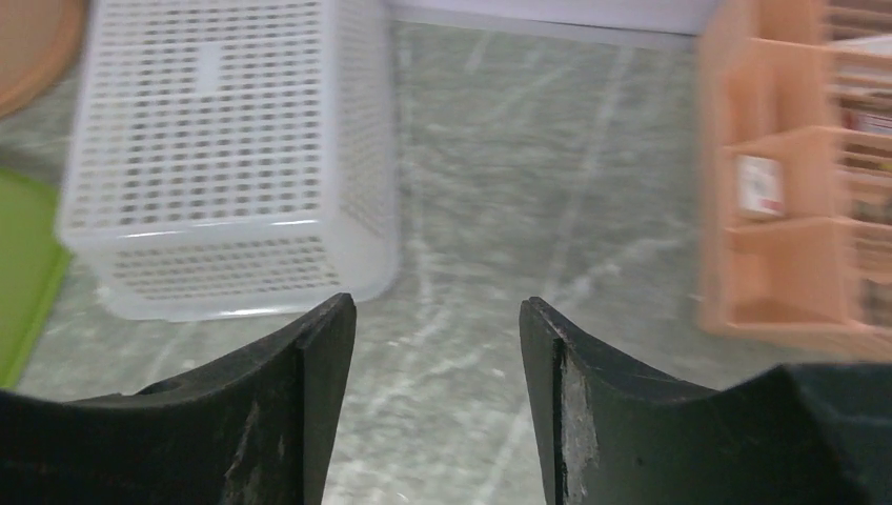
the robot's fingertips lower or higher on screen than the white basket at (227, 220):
lower
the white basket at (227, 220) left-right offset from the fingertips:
left by 15.2 centimeters
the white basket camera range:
31.6 centimeters
